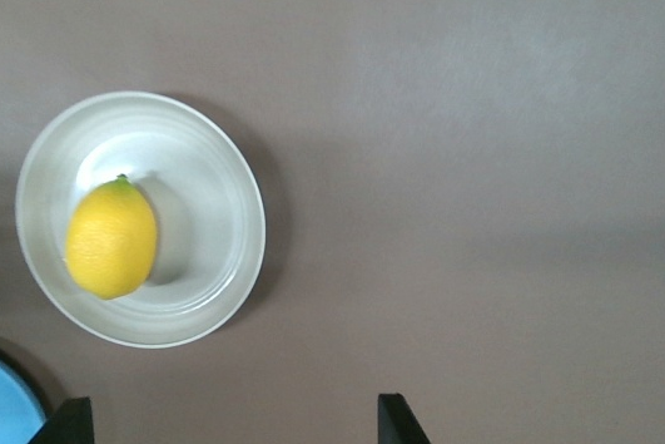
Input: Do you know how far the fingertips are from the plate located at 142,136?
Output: about 26.0 cm
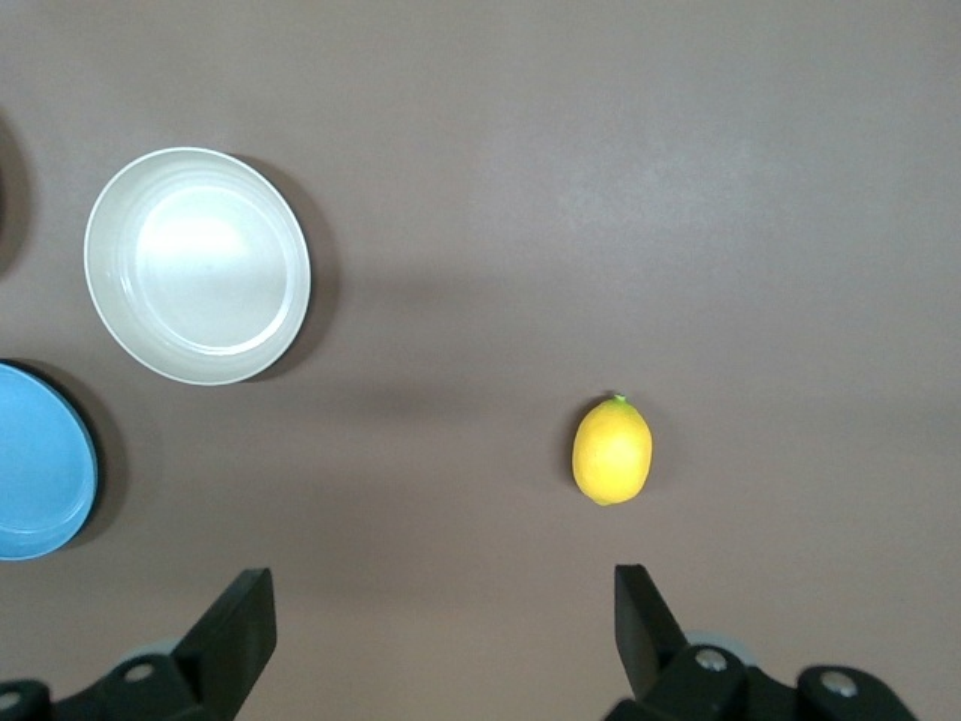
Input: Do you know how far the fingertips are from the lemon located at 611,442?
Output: about 31.0 cm
